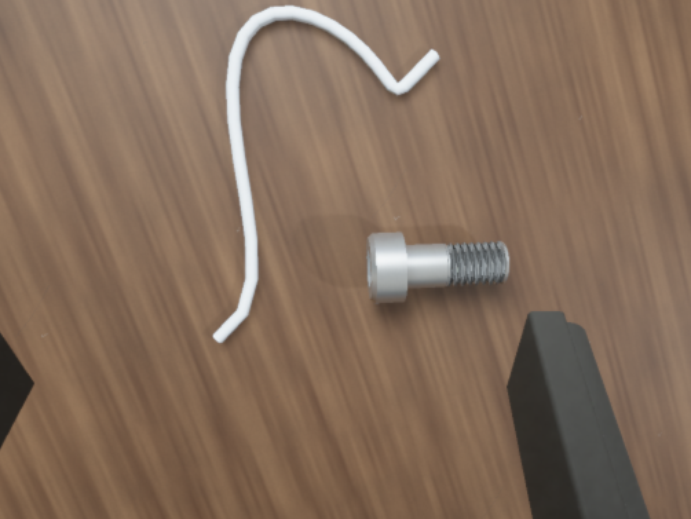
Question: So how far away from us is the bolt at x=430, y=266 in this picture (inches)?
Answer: 9.6 inches.

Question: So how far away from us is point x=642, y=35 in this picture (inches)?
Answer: 10.3 inches.

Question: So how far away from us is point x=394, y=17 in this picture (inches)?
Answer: 10.0 inches.

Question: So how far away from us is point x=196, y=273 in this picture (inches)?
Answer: 10.4 inches.

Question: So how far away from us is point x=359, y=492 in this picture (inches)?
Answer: 11.0 inches.

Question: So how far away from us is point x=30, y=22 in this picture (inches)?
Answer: 9.8 inches.

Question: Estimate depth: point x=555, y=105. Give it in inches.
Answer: 10.3 inches.

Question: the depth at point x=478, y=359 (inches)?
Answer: 10.8 inches.

